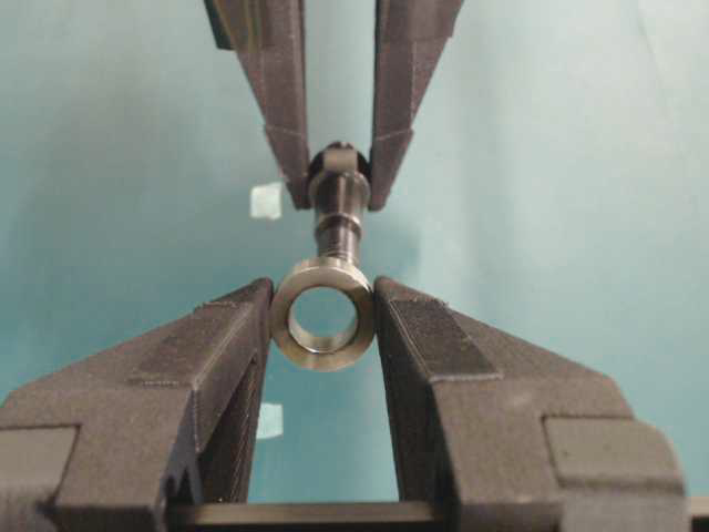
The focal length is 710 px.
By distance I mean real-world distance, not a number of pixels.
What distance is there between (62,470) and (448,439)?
38mm

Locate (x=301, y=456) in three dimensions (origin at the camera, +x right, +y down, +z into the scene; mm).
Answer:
(-12, 61, 220)

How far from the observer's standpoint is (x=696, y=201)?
0.273 metres

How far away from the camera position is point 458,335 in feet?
0.342

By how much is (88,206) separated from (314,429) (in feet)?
0.374

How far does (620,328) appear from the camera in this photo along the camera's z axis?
9.68 inches

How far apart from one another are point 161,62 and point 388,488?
0.614 ft

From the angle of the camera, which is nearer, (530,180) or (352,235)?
(352,235)

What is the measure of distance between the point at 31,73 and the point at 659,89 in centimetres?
25.9

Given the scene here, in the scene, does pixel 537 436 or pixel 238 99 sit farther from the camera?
pixel 238 99

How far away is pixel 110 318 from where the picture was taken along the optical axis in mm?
235

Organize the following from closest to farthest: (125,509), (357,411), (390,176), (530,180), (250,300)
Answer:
(125,509) < (250,300) < (390,176) < (357,411) < (530,180)

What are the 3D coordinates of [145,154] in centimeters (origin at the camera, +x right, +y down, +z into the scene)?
(-7.4, -4.0, 26.5)

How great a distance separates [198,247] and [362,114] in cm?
8.5

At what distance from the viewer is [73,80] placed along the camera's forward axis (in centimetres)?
27.9

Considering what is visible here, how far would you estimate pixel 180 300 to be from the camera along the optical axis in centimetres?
24.0

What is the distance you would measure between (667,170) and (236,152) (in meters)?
0.170

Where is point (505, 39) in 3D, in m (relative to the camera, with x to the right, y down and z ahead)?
(0.071, -0.096, 0.305)

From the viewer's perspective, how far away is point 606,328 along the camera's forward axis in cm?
24.6

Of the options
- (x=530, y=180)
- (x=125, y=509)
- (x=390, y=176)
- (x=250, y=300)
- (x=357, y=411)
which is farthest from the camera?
(x=530, y=180)

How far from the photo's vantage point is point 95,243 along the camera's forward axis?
246 millimetres

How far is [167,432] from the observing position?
74mm

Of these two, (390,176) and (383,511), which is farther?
(390,176)
